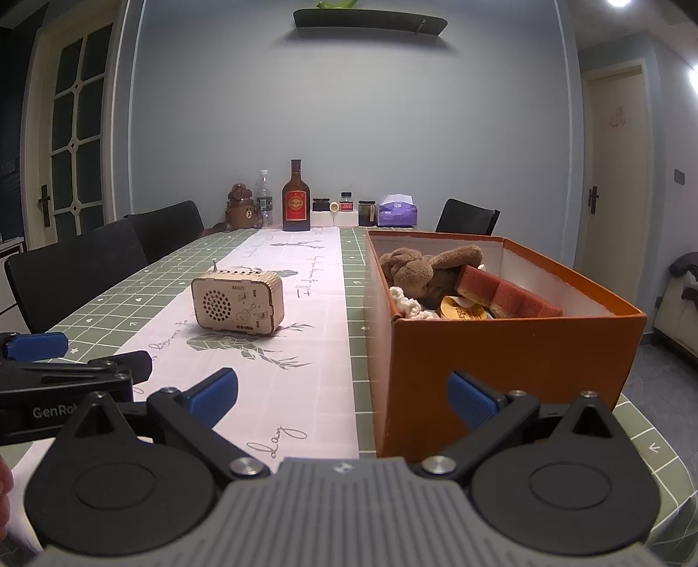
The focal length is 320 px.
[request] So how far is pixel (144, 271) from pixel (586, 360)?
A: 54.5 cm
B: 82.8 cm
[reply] B
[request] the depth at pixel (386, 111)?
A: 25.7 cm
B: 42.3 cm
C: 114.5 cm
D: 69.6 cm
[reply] C
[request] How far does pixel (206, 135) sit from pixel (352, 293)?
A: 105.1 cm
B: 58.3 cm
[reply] A
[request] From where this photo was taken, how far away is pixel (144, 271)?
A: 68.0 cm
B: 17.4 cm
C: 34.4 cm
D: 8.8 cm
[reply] A
